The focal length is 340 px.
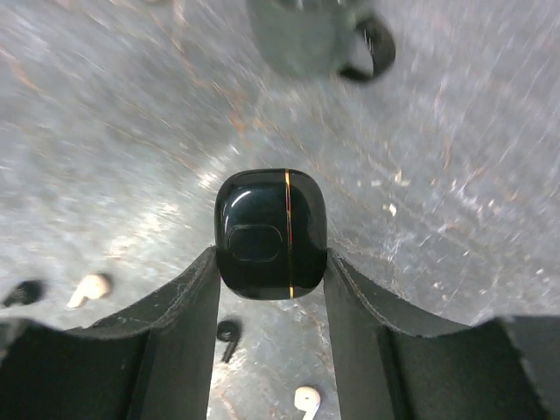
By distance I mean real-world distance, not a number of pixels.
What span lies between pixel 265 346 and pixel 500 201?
0.678 ft

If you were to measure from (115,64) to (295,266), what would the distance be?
244 millimetres

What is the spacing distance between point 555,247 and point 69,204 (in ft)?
1.215

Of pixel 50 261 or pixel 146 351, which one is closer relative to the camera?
pixel 146 351

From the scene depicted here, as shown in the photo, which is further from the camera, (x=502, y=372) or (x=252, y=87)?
(x=252, y=87)

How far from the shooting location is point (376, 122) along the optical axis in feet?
0.865

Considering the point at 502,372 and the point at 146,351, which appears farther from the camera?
the point at 146,351

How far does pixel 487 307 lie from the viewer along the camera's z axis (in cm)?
24.9

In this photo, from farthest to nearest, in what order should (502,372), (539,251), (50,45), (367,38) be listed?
(50,45) → (539,251) → (367,38) → (502,372)

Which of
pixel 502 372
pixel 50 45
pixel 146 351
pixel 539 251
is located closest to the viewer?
pixel 502 372

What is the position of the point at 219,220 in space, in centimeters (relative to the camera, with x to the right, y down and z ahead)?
(-2.2, 0.4, 13.0)

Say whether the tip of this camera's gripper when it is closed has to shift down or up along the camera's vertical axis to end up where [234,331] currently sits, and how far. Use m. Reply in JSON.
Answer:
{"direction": "down", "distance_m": 0.066}

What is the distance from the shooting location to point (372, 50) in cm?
19.1

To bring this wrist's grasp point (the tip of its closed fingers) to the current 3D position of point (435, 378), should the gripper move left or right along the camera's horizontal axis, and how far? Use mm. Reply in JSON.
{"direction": "right", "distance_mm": 26}

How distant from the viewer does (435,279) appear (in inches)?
9.92

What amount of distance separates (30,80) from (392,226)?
310 millimetres

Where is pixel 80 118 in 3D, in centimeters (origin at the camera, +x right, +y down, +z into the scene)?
(-15.8, -7.4, 27.0)

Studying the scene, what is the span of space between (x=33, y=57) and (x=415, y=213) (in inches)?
12.94

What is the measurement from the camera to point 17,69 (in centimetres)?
27.6

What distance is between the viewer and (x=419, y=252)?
10.00 inches

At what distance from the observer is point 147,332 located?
66mm

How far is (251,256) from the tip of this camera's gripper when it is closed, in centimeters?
2.3

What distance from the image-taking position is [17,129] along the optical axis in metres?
0.271

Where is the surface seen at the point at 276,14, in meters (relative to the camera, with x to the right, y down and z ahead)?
(-0.001, -0.111, 0.191)

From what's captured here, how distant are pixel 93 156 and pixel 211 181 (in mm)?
97

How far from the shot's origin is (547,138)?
0.850 ft

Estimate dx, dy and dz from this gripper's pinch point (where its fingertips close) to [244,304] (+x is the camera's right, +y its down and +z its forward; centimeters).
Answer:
(-2.3, 4.9, 10.5)
